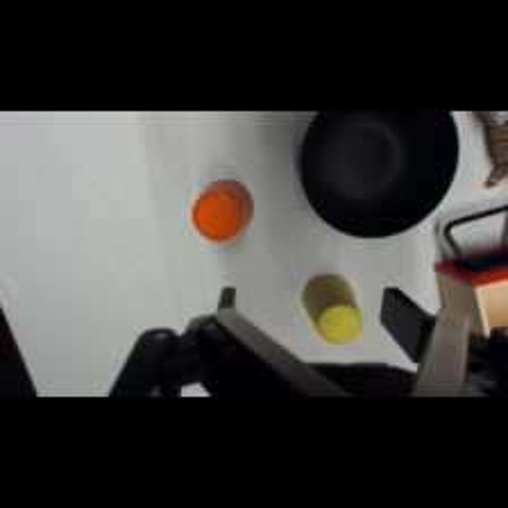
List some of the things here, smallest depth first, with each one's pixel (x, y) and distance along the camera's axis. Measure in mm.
1. orange cup: [225, 207], 313 mm
2. red and beige box: [479, 295], 326 mm
3. yellow cup: [329, 302], 357 mm
4. black bowl: [363, 173], 371 mm

